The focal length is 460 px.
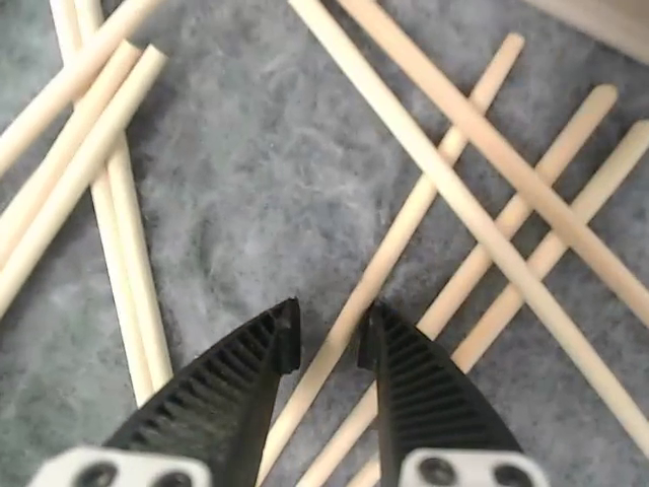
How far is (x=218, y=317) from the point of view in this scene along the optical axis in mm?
122

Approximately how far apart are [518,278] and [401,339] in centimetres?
3.3

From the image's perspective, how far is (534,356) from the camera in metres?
0.119

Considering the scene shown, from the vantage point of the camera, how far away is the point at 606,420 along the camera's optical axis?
12.1cm

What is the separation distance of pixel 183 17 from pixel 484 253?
9.4 cm

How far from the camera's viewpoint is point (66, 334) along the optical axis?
0.125 metres

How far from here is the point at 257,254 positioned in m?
0.119

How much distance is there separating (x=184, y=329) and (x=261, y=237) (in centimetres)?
3.3

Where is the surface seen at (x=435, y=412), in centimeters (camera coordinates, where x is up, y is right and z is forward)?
(-3.2, 1.9, 8.9)

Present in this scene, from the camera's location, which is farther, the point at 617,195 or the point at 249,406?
the point at 617,195

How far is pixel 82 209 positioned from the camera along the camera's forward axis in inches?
4.72

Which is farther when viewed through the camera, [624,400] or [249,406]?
[624,400]

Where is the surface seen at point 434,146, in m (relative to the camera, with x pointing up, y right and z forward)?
(0.024, 0.024, 0.112)

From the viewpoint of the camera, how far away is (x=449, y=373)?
9.8 cm

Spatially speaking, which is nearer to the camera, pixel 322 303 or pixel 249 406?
pixel 249 406

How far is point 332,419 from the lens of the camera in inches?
4.90

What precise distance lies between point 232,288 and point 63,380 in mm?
55

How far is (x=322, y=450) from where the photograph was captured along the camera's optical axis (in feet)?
0.412

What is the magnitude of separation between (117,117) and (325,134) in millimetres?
50

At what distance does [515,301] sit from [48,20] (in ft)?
0.445

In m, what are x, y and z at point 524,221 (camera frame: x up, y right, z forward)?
(0.006, 0.047, 0.114)
